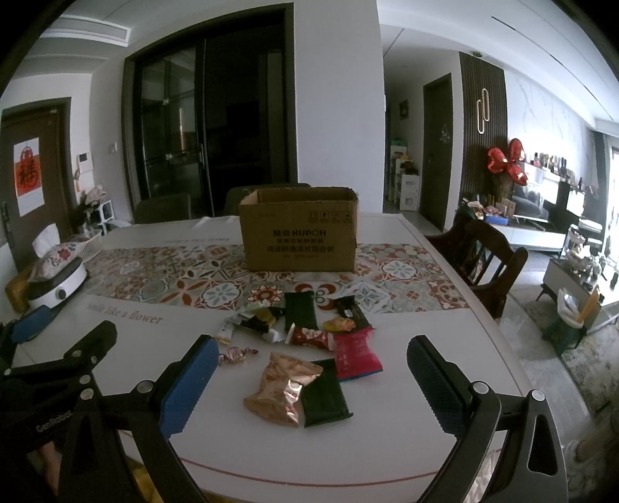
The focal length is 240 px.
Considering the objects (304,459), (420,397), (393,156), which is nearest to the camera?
(304,459)

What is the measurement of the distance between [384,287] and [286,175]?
4.614 feet

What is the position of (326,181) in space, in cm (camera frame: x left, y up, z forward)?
(-8.8, 57.4, 154.4)

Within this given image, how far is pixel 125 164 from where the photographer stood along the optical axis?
57.35 inches

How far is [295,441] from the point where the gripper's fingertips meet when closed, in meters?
0.156

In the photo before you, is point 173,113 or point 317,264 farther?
point 173,113

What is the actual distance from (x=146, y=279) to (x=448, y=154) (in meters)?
3.133

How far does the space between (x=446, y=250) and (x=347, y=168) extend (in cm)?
99.0

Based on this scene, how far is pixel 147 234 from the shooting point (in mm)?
796

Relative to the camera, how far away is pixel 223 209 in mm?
1799

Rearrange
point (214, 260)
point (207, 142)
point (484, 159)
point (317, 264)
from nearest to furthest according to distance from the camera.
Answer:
point (317, 264) → point (214, 260) → point (207, 142) → point (484, 159)

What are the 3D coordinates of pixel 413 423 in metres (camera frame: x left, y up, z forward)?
(-0.109, -0.170, 0.201)

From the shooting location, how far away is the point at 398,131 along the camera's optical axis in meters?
3.743

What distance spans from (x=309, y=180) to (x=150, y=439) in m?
1.627

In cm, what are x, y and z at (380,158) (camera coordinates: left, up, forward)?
(-45.1, 72.8, 145.4)

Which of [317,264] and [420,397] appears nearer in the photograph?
[420,397]

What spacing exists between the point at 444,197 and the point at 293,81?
2.288 meters

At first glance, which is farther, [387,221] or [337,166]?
[337,166]

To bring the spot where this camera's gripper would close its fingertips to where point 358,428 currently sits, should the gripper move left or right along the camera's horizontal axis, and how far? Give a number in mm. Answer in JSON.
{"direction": "right", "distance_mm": 47}

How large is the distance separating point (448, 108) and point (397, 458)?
3.266 m

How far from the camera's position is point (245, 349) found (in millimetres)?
292

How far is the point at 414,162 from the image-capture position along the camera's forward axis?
335.6 centimetres

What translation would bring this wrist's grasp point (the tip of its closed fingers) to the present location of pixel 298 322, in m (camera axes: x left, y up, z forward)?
(0.023, -0.046, 0.219)

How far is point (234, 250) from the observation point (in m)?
0.603

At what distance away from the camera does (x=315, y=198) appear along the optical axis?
552 millimetres

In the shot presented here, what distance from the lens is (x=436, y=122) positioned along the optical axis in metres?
2.499

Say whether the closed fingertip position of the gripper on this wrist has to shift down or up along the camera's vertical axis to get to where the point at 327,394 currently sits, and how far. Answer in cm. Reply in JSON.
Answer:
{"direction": "down", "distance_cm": 10.4}
